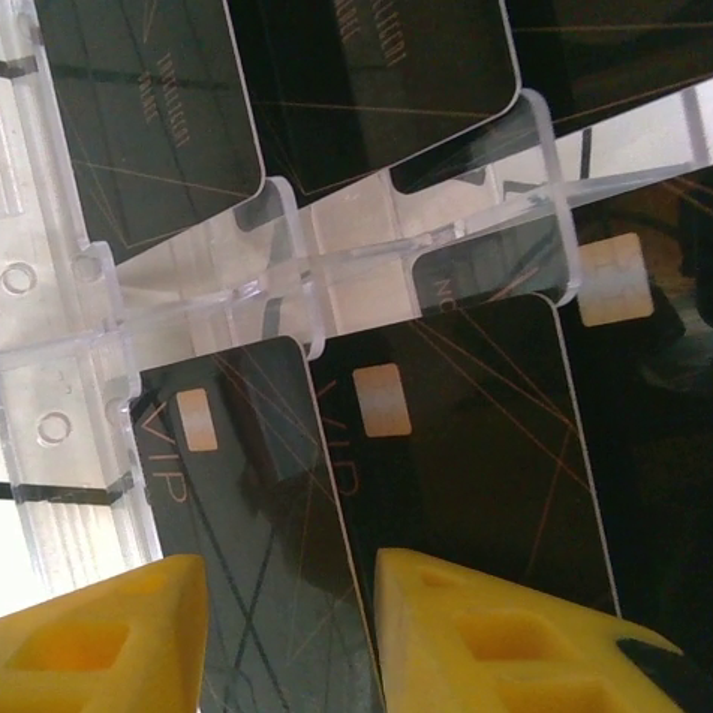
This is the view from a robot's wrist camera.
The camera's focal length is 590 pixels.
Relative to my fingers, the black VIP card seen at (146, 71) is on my left.
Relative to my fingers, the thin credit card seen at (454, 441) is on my right.
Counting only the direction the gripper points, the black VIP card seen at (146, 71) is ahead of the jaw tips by 4.3 cm.
